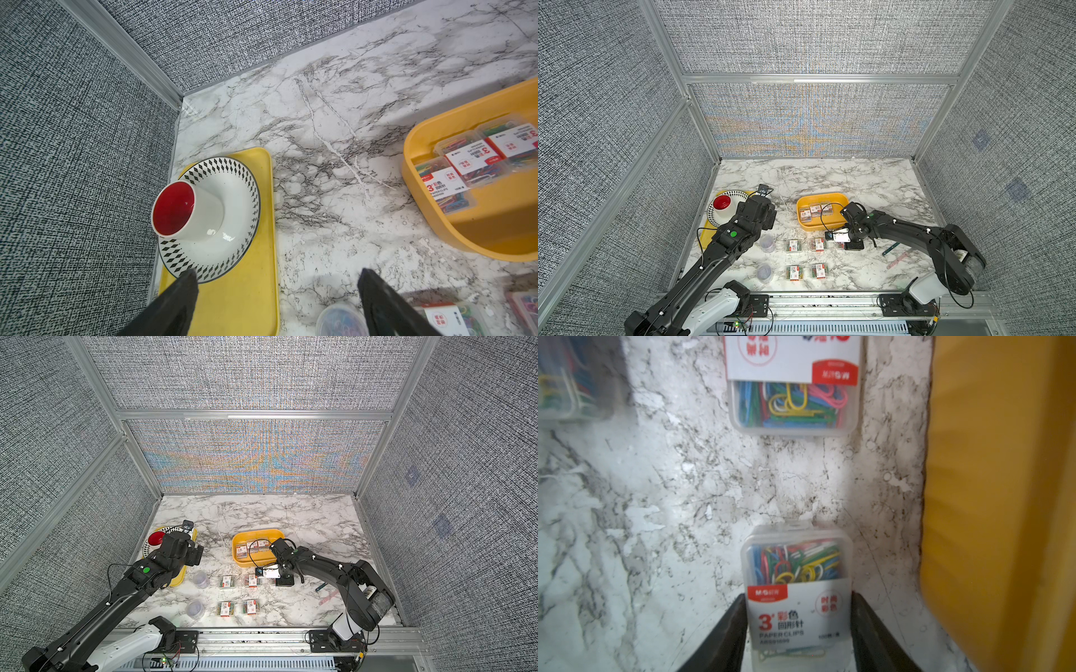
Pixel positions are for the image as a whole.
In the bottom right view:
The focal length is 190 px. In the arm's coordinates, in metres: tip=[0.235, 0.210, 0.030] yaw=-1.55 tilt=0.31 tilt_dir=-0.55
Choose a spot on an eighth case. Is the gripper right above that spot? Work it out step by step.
Eighth case: at (798, 591)
Going straight down, the gripper lands at: (801, 606)
Error right in the picture ≈ -0.003 m
Error up in the picture ≈ 0.012 m
Picture right, in the arm's axes = (cos(yaw), sin(yaw)) = (cos(-1.55), sin(-1.55)) = (0.021, -1.000)
Picture up, in the arm's axes = (-sin(yaw), cos(yaw)) = (1.000, 0.021)
Move = error right × picture right + error up × picture up = -0.003 × (0.021, -1.000) + 0.012 × (1.000, 0.021) = (0.012, 0.003) m
Target = tip + move = (0.235, 0.210) + (0.012, 0.003) = (0.247, 0.213) m
Distance to move = √(0.012² + 0.003²) = 0.012 m
Lined up (within 0.02 m)? 0.012 < 0.02, so yes
